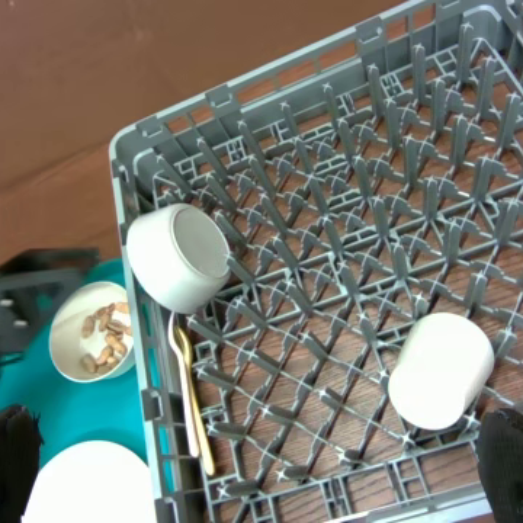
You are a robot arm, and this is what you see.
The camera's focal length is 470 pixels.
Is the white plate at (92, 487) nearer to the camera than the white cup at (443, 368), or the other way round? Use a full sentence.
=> For the white cup at (443, 368) versus the white plate at (92, 487), closer to the camera is the white cup.
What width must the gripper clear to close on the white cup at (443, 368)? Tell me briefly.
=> The white cup at (443, 368) is approximately 6.5 cm in width.
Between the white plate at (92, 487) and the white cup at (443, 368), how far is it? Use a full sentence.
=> The white cup at (443, 368) and the white plate at (92, 487) sit about 40.0 cm from each other.
